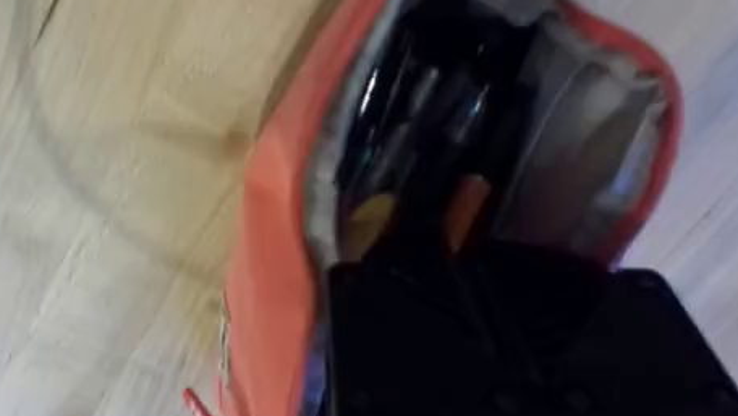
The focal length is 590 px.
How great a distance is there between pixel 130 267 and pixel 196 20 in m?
0.112

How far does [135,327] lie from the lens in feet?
0.872

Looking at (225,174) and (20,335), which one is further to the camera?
(20,335)

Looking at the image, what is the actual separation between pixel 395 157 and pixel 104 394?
0.188 meters

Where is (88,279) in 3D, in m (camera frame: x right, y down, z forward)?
(-0.126, 0.032, 0.255)

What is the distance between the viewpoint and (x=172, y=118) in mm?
233

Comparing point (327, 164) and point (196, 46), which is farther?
point (196, 46)

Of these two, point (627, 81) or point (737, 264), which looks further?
point (737, 264)

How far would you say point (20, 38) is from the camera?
0.217m

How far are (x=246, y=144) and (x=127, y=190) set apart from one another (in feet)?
0.182

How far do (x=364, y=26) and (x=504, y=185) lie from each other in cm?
7.1

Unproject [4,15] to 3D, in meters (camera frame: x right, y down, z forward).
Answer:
(-0.139, -0.074, 0.214)

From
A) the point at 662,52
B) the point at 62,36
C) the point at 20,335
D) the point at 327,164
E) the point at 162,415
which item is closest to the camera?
the point at 327,164

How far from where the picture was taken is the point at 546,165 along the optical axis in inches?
7.72

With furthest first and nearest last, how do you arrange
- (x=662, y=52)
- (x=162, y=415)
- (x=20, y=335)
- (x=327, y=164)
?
(x=162, y=415) > (x=20, y=335) > (x=662, y=52) > (x=327, y=164)

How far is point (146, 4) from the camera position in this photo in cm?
21.7

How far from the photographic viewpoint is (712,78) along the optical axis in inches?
9.70

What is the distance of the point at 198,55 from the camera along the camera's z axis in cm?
22.5

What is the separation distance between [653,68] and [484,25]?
0.053 m

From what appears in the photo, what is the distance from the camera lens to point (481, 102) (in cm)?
20.7

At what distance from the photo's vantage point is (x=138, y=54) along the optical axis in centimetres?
22.3

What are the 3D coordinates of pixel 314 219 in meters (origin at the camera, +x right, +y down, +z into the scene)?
(-0.016, 0.003, 0.175)

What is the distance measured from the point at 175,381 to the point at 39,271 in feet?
0.267
